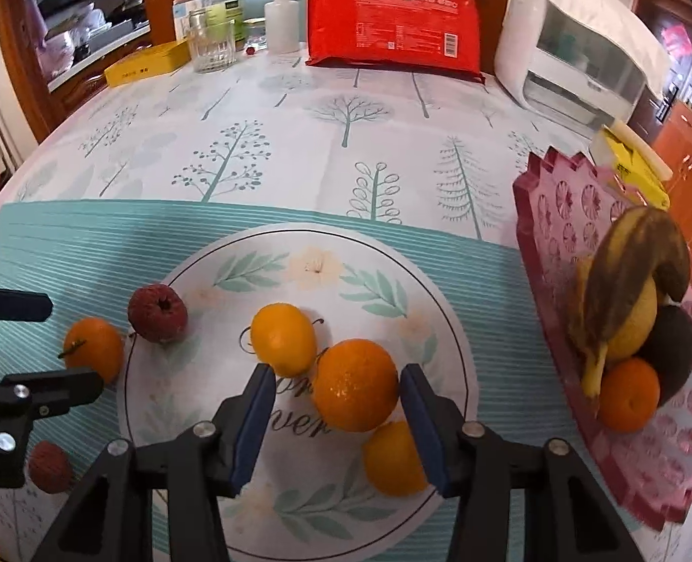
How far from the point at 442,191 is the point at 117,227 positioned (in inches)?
10.56

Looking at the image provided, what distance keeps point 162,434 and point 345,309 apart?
0.124 m

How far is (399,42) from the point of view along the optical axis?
34.8cm

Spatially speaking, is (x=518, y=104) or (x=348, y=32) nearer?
(x=348, y=32)

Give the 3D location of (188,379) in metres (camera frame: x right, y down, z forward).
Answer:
(-0.084, 0.052, 0.141)

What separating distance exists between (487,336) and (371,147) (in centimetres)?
18.9

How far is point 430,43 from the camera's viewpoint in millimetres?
351

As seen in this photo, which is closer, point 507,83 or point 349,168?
point 349,168

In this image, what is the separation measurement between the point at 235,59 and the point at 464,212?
1.527ft

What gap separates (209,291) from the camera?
17.1cm

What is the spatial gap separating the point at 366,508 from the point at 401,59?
1.698 feet

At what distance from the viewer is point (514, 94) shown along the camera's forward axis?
0.379m

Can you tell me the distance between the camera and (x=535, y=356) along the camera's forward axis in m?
0.162

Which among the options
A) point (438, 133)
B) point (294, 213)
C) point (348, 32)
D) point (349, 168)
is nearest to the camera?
point (294, 213)

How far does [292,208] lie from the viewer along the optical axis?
210 millimetres

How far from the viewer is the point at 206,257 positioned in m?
0.183

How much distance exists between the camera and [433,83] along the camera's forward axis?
1.235 feet

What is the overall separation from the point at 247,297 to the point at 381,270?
0.269 ft

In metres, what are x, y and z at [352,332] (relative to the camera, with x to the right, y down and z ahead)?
(0.004, 0.028, 0.164)

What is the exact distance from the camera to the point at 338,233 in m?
0.200

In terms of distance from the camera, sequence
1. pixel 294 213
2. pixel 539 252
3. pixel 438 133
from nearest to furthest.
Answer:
1. pixel 539 252
2. pixel 294 213
3. pixel 438 133

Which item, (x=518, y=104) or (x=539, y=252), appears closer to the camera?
(x=539, y=252)

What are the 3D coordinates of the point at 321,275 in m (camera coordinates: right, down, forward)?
(-0.015, -0.004, 0.183)
